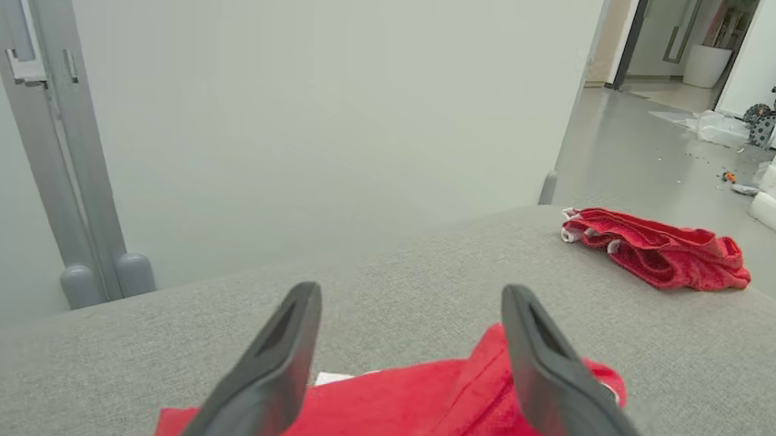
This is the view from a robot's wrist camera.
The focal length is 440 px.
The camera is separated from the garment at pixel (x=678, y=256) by 16.4 inches.
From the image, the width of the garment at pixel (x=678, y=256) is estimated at 2.4 inches.
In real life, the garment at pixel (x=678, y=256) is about 8.0 inches long.
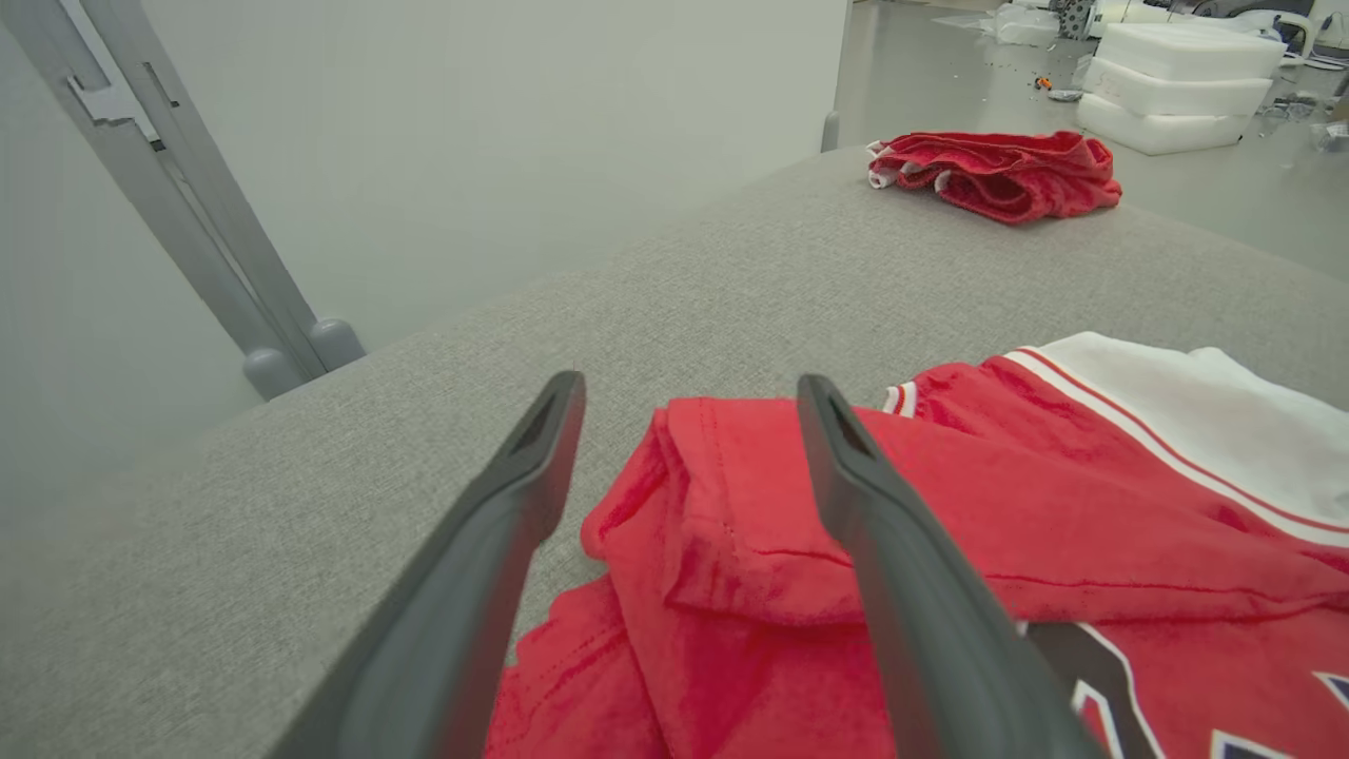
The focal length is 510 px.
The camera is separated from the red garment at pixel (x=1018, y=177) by 13.8 inches.
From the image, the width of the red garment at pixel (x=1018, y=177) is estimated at 2.4 inches.
